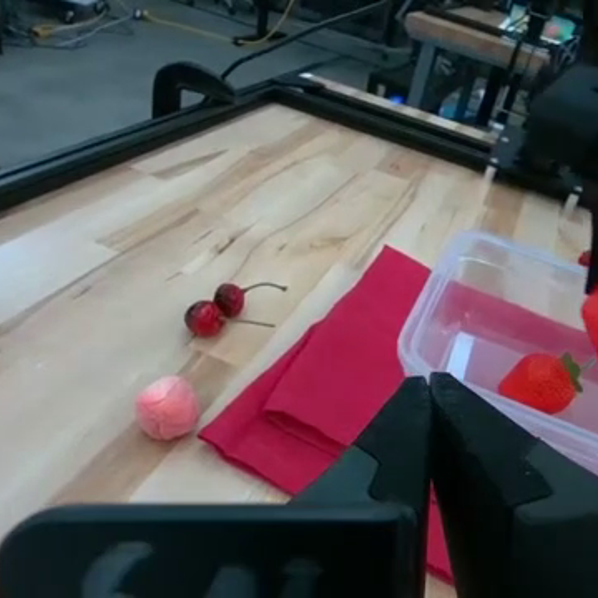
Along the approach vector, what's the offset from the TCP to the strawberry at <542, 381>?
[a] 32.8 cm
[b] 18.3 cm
[b] 18.3 cm
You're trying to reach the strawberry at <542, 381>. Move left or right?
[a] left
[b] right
[b] right
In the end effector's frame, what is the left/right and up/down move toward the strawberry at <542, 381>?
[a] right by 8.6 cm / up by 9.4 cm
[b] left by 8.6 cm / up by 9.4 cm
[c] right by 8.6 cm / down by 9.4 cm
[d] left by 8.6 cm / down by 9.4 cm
[c] right by 8.6 cm / down by 9.4 cm
